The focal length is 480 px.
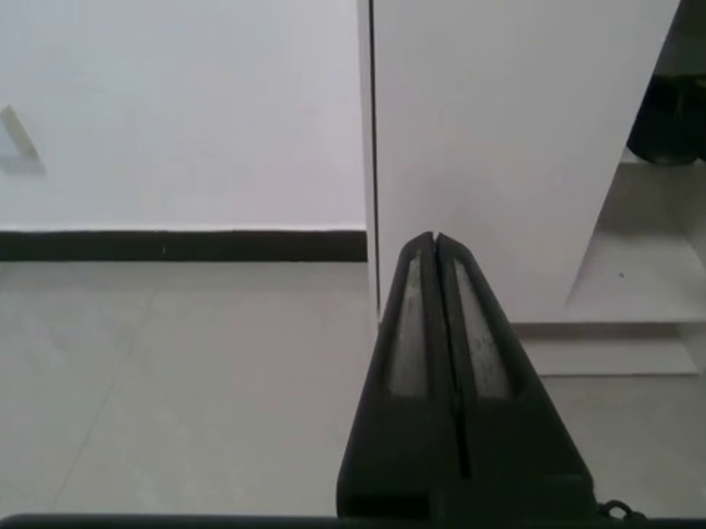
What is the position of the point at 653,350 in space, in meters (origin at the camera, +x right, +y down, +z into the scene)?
(0.454, 0.130, 0.674)

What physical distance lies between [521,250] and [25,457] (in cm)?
66.8

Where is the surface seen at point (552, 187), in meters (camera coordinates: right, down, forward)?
(0.192, -0.075, 0.442)

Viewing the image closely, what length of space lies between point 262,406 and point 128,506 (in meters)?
0.19

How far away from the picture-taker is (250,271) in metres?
0.82

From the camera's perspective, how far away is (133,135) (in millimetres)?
708

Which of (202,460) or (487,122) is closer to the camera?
(487,122)

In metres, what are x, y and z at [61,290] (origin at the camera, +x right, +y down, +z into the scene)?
(-0.479, 0.042, 0.821)

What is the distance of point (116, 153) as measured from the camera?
728 millimetres

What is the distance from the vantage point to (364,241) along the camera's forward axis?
798mm

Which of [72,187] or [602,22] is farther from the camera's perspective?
[72,187]

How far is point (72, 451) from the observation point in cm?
63.7

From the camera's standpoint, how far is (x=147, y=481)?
1.982 ft

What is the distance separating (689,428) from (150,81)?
86.9 centimetres

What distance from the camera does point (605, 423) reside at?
620mm

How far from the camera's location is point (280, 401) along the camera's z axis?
0.66 m

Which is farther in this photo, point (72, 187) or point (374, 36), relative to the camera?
point (72, 187)

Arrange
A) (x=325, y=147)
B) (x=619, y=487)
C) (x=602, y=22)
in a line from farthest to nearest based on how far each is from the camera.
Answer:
(x=325, y=147) → (x=619, y=487) → (x=602, y=22)

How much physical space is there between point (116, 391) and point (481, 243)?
54.5cm

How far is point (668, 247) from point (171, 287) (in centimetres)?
77.3

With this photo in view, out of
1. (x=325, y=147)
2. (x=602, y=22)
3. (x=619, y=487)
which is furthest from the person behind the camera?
(x=325, y=147)

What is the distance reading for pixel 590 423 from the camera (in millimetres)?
621

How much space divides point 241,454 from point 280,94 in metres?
0.48
